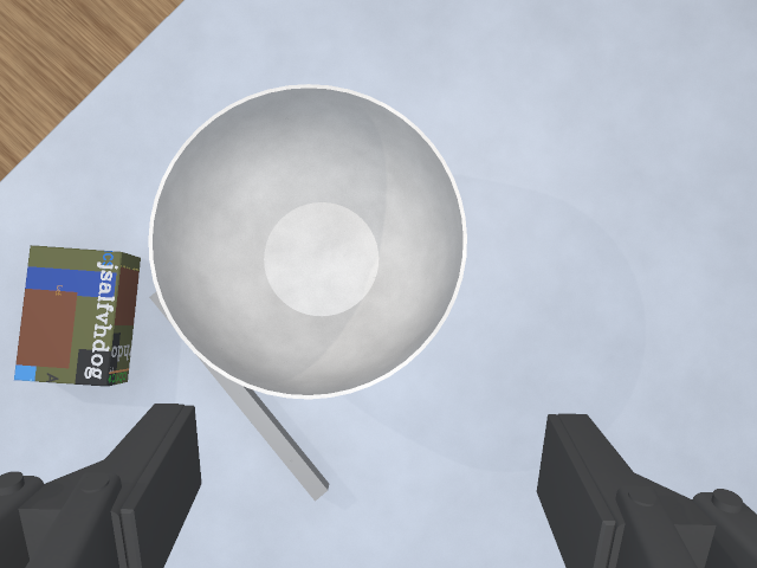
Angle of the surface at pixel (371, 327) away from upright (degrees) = 42 degrees
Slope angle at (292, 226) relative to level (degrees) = 0 degrees
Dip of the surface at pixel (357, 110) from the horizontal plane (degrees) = 85 degrees
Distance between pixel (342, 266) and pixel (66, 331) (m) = 0.195 m
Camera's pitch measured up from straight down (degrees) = 5 degrees
